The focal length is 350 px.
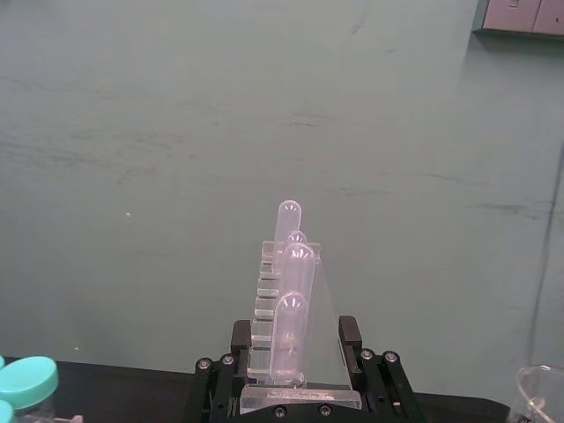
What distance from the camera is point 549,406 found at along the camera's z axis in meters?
0.291

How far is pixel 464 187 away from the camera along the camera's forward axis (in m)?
0.687

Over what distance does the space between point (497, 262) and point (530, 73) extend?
378 millimetres

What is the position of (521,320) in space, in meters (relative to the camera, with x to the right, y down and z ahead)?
(0.552, 0.247, 0.788)

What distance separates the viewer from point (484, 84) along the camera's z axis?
2.120 feet

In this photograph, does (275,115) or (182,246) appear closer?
(275,115)

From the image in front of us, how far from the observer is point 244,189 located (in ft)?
2.318

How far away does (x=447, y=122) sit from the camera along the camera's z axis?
66.0 cm

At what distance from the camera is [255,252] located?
2.469ft

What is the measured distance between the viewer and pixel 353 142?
667 millimetres

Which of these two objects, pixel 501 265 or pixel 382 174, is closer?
pixel 382 174

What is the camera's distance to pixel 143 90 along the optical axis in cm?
65.2

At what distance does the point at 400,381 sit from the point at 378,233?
62.7cm

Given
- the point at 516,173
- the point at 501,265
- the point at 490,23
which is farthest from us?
the point at 501,265

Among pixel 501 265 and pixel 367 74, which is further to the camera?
pixel 501 265

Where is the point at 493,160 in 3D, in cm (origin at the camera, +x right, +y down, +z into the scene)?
(42.0, -10.2, 67.7)

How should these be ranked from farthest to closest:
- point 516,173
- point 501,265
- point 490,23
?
1. point 501,265
2. point 516,173
3. point 490,23

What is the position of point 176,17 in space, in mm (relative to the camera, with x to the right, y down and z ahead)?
(-185, -348, 613)

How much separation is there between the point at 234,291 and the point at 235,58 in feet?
1.594

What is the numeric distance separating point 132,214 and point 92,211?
0.084 m

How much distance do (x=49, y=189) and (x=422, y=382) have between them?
0.974m

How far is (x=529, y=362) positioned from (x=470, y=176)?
1.689ft

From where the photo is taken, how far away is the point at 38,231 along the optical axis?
2.428ft
